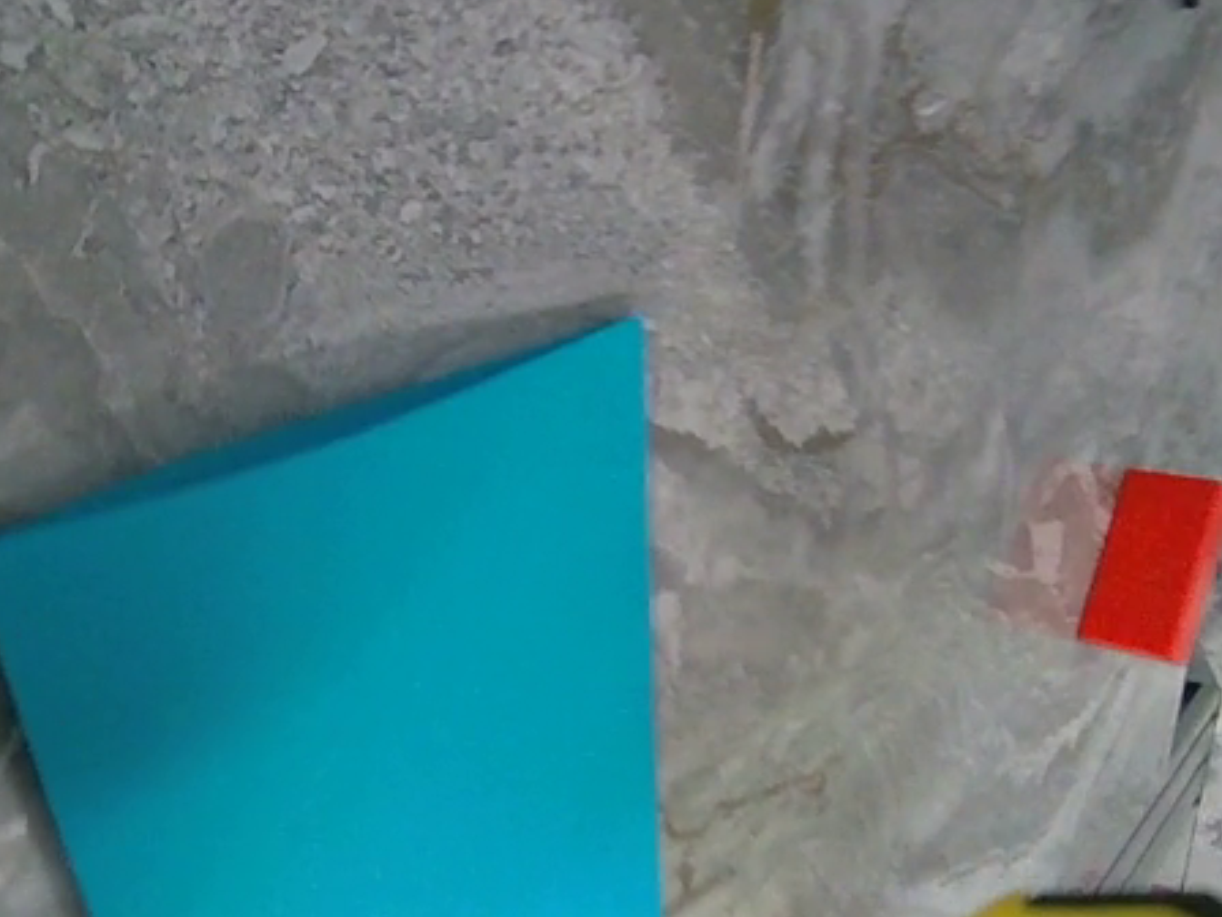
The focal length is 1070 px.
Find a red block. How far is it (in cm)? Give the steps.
Pixel: (1155, 579)
Endpoints: (1133, 649), (1183, 476)
Span in pixels = sqrt((1183 - 1133)^2 + (649 - 476)^2) = 180 px
Real span: about 5.9 cm
Distance from the camera = focal length * real span / span in pixels = 1070 * 5.9 / 180 = 35.1 cm
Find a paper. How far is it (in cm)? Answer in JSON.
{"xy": [328, 661], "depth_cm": 13.0}
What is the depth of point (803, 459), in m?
0.20
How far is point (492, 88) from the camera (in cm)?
12.8
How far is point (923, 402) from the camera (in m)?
0.23
